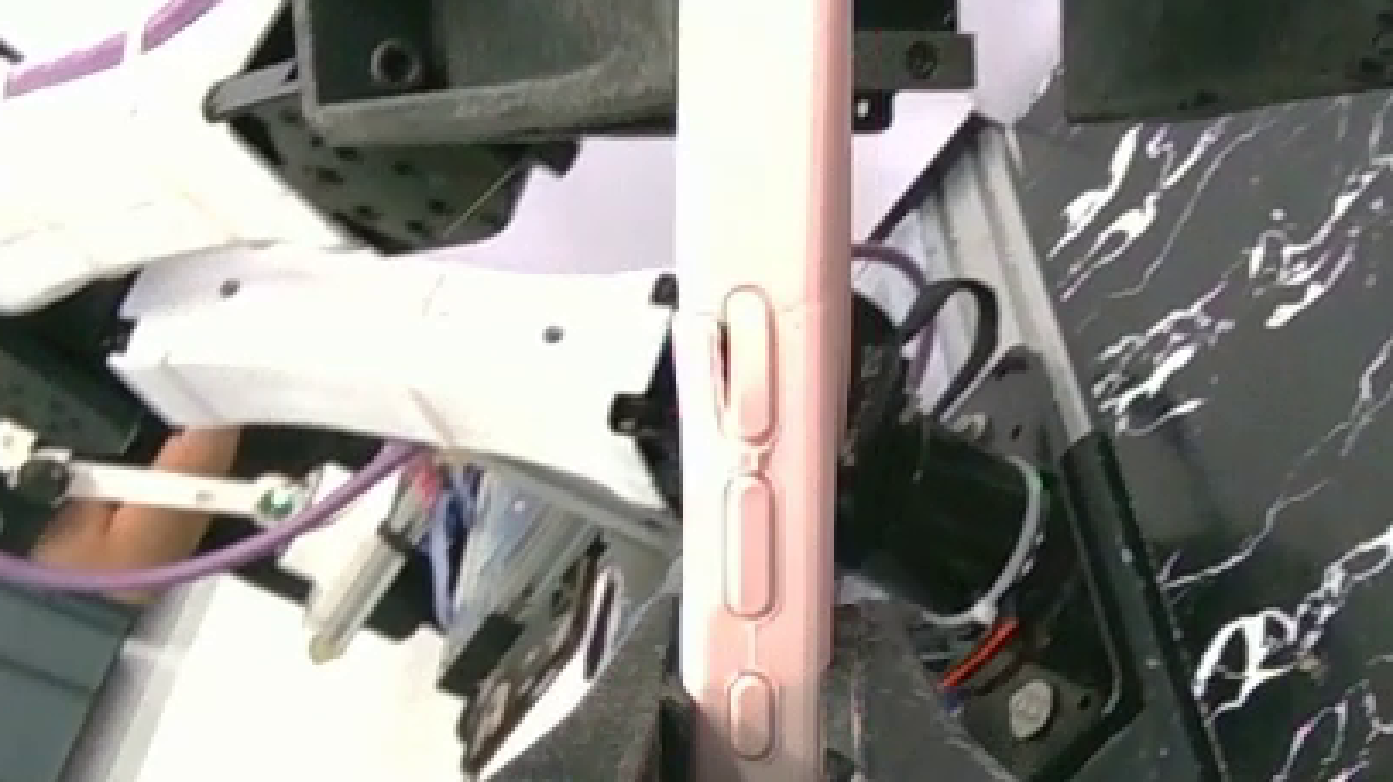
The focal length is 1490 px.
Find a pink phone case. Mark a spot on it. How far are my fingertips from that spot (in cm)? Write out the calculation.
Where the fingertips would meet: at (771, 630), depth ≈ 14.9 cm
Pink phone case: at (770, 46), depth ≈ 10.2 cm
Ahead = object depth - fingertip depth = 10.2 - 14.9 = -4.7 cm
Right of the fingertips ≈ 0.2 cm
Down from the fingertips ≈ -4.6 cm
Total distance = √(ahead² + right² + down²) = √((-4.7)² + 0.2² + (-4.6)²) = 6.6 cm
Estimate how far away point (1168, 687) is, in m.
0.436
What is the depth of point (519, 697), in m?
0.914
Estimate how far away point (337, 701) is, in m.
1.407
